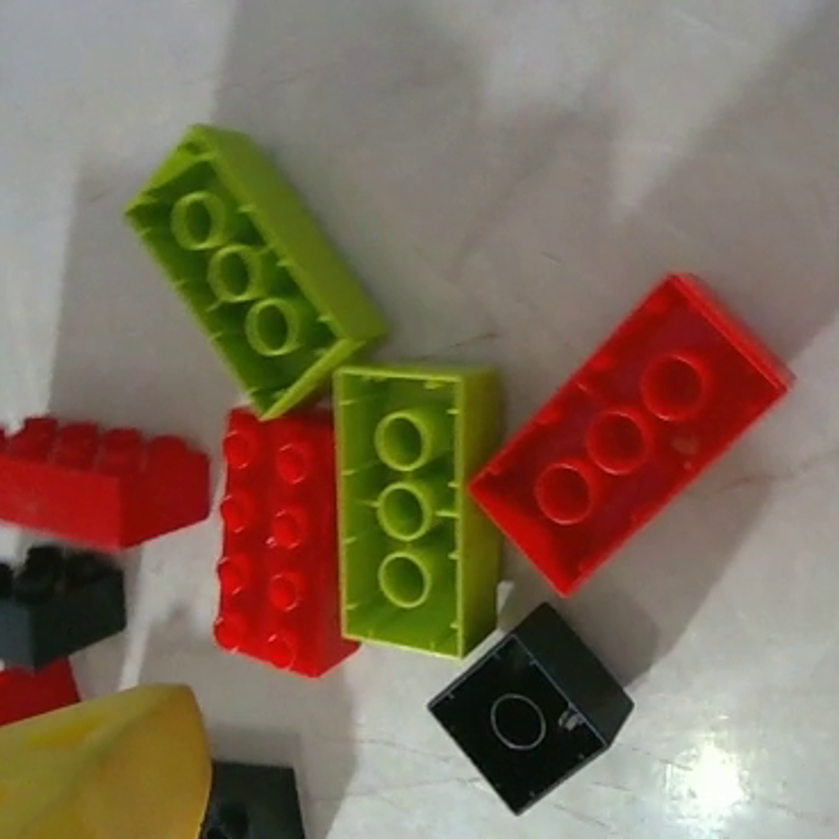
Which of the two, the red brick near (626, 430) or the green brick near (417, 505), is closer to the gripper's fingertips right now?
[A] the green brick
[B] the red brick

[B] the red brick

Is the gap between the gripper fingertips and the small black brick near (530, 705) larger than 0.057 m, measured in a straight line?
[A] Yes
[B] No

[A] Yes

